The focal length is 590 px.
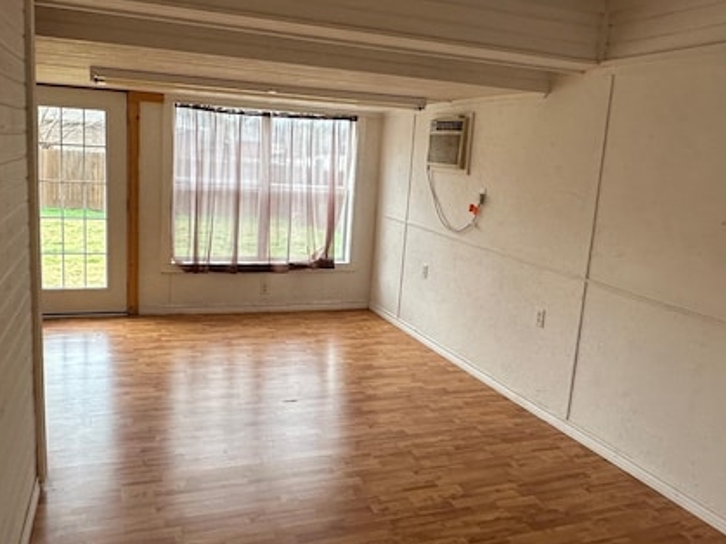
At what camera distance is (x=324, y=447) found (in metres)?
3.29

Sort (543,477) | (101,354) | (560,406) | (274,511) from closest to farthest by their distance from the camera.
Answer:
(274,511) → (543,477) → (560,406) → (101,354)

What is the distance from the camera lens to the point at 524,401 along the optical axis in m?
4.09

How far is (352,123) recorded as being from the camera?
19.8 feet

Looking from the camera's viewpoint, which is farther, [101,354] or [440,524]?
[101,354]

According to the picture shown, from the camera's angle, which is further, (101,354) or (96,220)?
(96,220)

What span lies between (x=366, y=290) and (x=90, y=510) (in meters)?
4.25

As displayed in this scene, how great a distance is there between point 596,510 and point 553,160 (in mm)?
2060

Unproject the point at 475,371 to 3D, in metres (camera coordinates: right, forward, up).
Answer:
(0.87, 4.62, -0.77)

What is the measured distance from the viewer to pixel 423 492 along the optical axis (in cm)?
292

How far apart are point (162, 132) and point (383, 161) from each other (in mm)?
2235

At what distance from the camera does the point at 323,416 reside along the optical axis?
3.70 meters

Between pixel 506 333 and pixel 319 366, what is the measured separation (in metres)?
1.44

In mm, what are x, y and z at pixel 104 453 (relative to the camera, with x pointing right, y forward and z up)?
(-1354, 3070, -948)

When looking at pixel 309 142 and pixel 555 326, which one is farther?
pixel 309 142

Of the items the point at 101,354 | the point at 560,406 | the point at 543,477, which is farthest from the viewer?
the point at 101,354

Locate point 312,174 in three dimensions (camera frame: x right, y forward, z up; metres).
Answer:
(-0.51, 5.98, 1.00)

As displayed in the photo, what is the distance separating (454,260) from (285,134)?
217 cm

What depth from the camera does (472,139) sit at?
15.3 feet

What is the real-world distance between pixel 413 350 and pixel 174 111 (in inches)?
122

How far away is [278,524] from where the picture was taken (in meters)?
2.58

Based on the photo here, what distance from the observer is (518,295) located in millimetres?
4145

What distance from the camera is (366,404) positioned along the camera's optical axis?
3.95 metres
